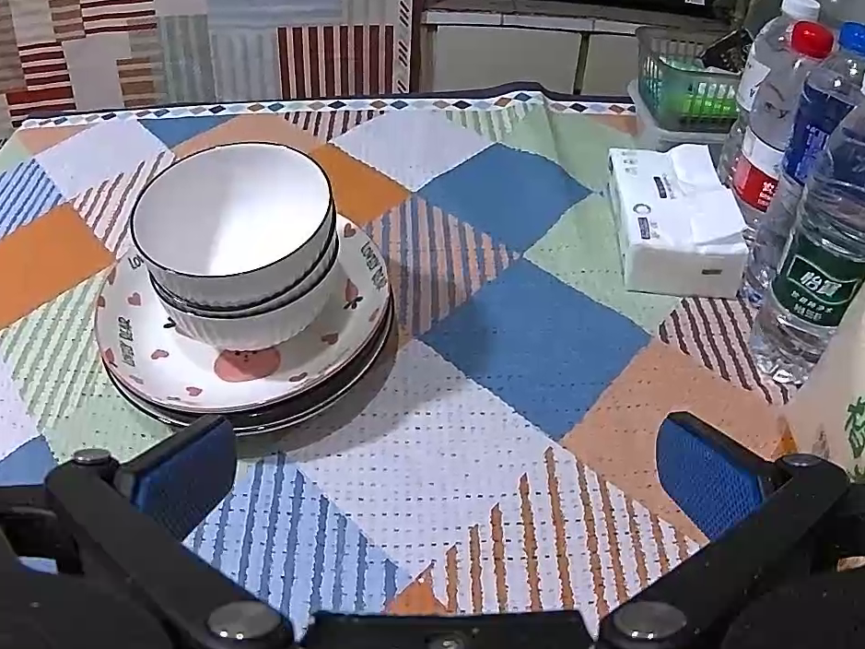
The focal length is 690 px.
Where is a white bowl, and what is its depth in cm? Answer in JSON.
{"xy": [231, 224], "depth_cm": 37.5}
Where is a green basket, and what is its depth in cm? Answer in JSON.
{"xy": [686, 95], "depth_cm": 58.3}
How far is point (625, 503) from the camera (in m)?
0.37
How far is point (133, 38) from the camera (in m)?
1.30
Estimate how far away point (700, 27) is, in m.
1.38
